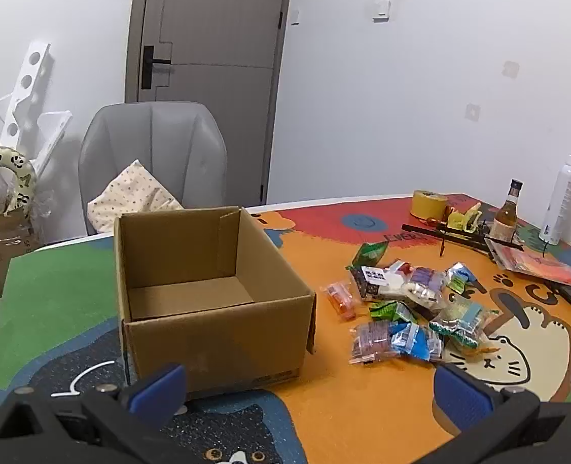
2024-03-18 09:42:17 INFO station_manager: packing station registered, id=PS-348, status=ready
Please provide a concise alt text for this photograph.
An empty open box and a pile of small packaged goods rest on a colourfully painted table, with a robot's grippers in the foreground.
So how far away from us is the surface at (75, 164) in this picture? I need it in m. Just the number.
1.75
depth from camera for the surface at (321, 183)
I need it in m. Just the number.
1.87
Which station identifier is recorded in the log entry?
The recorded station identifier is PS-348.
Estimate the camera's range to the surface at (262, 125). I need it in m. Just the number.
2.23
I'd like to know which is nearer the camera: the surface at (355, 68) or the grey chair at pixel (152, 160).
grey chair at pixel (152, 160)
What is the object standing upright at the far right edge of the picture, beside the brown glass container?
It is a white bottle, only partly in view.
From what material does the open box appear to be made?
The open box appears to be made of brown cardboard.
